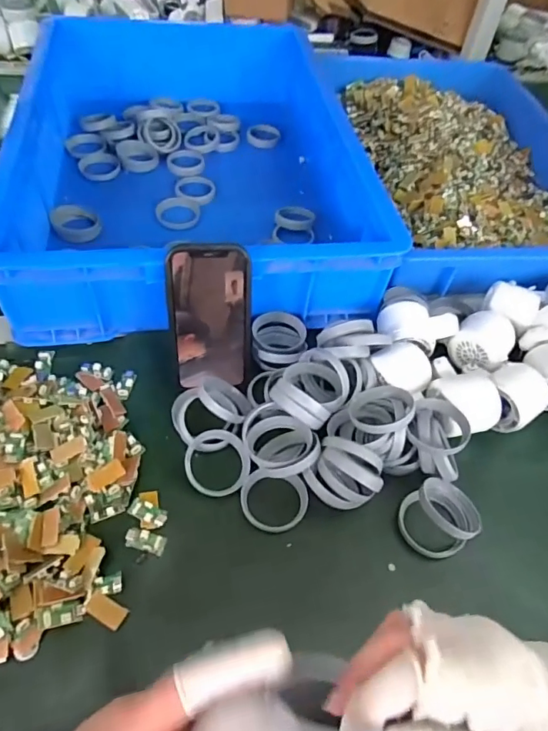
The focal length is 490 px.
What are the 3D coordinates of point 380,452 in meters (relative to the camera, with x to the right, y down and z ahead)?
(0.095, 0.077, 0.437)

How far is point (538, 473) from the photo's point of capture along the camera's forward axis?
1.831ft

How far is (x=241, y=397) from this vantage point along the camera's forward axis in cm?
50.2

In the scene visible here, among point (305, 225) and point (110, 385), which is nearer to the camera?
point (110, 385)

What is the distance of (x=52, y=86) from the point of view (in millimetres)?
768

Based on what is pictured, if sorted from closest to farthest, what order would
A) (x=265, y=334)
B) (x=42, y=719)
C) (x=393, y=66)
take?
(x=42, y=719)
(x=265, y=334)
(x=393, y=66)

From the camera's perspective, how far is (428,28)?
1095 millimetres

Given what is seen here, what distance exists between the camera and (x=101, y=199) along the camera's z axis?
2.305 feet

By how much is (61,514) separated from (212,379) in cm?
18.1

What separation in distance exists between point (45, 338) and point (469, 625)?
1.533 feet

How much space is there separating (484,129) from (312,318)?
524mm

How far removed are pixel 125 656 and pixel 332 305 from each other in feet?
1.27

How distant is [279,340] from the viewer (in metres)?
0.56

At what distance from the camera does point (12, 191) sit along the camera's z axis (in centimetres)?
52.4

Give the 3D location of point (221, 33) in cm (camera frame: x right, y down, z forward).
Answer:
(-11.4, -71.6, 106.1)

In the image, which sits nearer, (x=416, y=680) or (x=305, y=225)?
(x=416, y=680)

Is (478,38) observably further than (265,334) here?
Yes

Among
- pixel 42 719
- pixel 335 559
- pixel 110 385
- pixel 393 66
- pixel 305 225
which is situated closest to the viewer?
pixel 42 719

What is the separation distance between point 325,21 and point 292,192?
691 millimetres

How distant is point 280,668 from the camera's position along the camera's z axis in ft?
0.80

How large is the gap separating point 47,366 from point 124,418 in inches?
4.47

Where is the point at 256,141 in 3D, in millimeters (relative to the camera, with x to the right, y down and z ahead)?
(-30, -389, 852)

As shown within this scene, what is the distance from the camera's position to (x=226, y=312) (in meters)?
0.47
